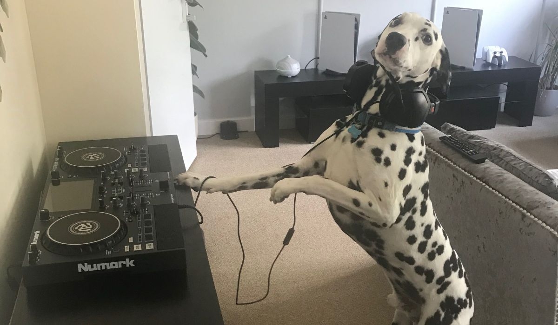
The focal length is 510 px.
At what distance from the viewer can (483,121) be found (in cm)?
429

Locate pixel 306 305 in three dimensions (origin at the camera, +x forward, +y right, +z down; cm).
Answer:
(222, 12, 62)

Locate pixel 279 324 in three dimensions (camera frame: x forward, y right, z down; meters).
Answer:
(2.11, 0.00, 0.66)

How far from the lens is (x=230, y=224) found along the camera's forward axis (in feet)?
9.34

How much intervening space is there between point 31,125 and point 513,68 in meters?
3.70

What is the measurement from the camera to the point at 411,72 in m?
1.31

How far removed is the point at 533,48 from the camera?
15.4 feet

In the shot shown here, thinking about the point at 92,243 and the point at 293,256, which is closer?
the point at 92,243

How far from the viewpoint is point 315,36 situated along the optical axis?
13.7 feet

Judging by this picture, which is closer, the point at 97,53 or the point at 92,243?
the point at 92,243

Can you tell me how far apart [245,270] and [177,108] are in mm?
1100

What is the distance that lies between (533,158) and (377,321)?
7.49 feet

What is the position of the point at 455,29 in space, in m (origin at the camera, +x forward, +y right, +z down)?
(4.18, 1.43, -1.08)

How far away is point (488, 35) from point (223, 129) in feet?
8.19

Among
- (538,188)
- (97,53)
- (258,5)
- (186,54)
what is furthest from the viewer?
(258,5)

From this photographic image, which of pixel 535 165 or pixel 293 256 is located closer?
pixel 535 165

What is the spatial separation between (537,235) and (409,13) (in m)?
0.76

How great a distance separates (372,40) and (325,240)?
2.21 meters

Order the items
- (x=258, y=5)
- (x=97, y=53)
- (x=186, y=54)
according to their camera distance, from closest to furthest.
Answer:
(x=97, y=53), (x=186, y=54), (x=258, y=5)

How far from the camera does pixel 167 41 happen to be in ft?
9.07

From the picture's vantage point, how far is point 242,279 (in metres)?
2.38

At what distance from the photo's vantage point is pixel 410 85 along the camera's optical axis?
1.32 metres

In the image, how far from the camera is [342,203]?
4.20 feet
